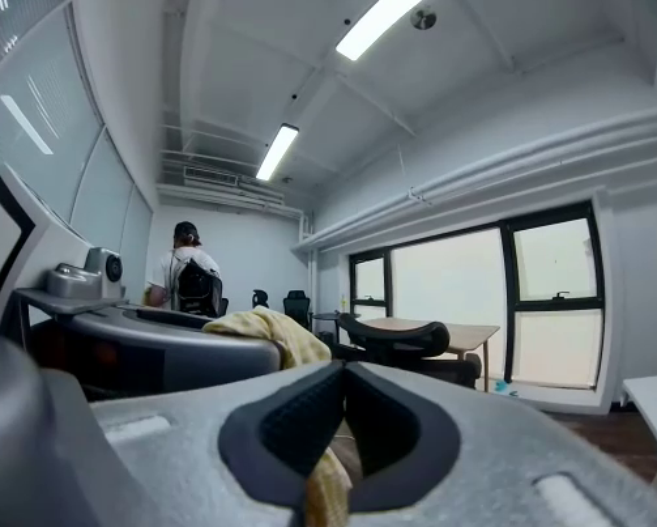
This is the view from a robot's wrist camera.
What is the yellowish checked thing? A cloth
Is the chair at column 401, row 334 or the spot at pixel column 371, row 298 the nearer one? chair at column 401, row 334
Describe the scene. A wide-angle view shows a white-walled room with ceiling lights, exposed pipes and black-framed windows. A person wearing a backpack stands at the back left, and there are dark office chairs and a wooden-topped table near the windows. In the foreground, a grey gripper with dark jaws is close to a yellowish checked cloth.
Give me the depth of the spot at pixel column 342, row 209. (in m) 3.77
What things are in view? Person, backpack, chairs, table, cloth, windows, lights, pipes, gripper
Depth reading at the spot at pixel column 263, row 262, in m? 4.33
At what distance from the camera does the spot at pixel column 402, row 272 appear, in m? 3.06
